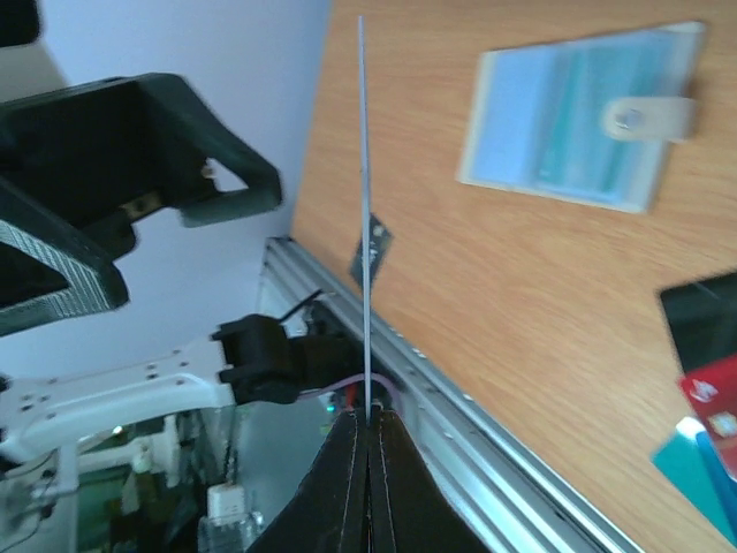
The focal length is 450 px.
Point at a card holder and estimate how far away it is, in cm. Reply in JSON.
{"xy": [577, 120], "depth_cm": 29.5}
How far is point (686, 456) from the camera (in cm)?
24.3
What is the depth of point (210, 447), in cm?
111.7
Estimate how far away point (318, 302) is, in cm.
59.7
